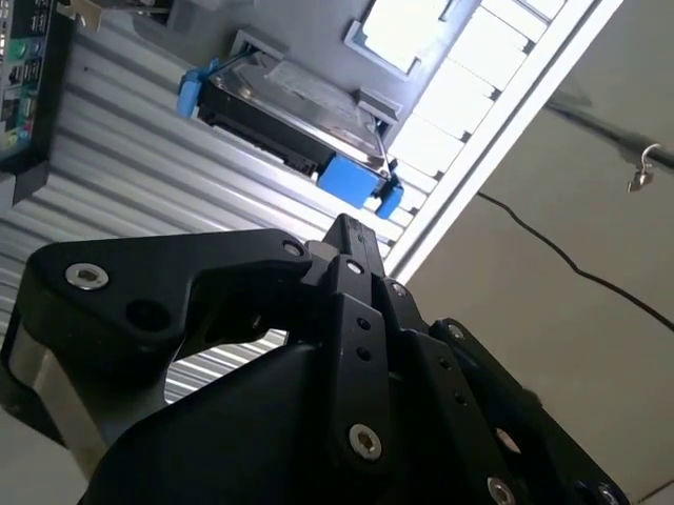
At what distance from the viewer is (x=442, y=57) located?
31.6cm

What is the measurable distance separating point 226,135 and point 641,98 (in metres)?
1.106

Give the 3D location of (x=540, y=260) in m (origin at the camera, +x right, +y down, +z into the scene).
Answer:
(0.676, 0.029, 1.370)

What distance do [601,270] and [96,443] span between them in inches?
63.50

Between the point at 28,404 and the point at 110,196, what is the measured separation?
0.356 metres

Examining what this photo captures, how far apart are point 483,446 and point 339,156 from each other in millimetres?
156

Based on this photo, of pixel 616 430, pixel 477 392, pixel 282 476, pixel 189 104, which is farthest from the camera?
pixel 616 430

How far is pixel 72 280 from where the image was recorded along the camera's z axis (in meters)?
0.068

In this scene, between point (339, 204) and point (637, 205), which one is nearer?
point (339, 204)

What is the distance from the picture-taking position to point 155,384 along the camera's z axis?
72 millimetres

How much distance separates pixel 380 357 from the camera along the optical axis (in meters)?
0.084

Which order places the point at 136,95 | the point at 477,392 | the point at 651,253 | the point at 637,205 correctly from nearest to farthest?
the point at 477,392, the point at 136,95, the point at 637,205, the point at 651,253

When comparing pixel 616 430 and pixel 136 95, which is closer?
pixel 136 95

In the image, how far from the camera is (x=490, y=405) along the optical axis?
9.8cm

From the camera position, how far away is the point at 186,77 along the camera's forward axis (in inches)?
7.18

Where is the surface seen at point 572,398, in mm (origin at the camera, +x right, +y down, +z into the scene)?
(997, 619, 1742)

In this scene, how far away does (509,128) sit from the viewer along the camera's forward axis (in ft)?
1.145

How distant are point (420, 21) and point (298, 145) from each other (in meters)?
0.161

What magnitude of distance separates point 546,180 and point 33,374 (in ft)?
4.385

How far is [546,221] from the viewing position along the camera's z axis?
128.2 centimetres

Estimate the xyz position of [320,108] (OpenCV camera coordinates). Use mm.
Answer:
(-9, -82, 238)

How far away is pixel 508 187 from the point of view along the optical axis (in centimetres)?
122.2

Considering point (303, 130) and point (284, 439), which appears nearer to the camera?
point (284, 439)
